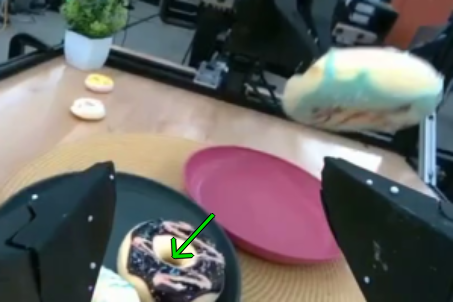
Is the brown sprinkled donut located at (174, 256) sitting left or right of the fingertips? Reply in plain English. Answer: The side of the gripper that the brown sprinkled donut located at (174, 256) is on is the left.
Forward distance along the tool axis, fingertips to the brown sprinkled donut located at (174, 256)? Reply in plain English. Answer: Moving straight along its axis, the tool tip reaches the level of the brown sprinkled donut located at (174, 256) after 123 millimetres.
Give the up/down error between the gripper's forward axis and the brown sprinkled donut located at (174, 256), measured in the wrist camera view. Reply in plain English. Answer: To bring the jaws onto the brown sprinkled donut located at (174, 256) vertically in the wrist view, the gripper should travel 148 millimetres down.
